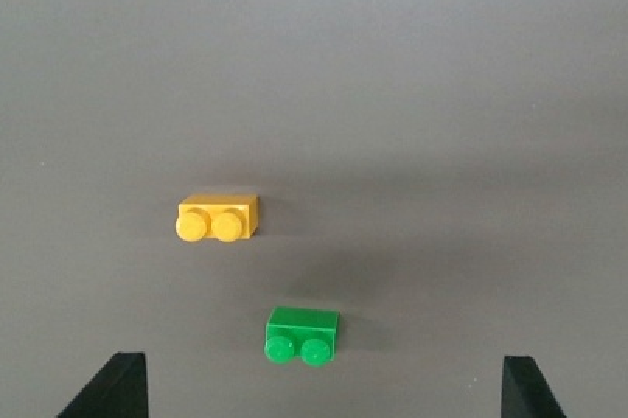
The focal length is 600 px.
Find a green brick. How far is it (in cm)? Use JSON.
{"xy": [302, 334], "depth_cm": 53.8}
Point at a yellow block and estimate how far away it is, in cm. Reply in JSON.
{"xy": [219, 219], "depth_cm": 51.4}
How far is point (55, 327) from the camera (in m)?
0.588
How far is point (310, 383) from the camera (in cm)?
59.2
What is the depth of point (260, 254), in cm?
57.1
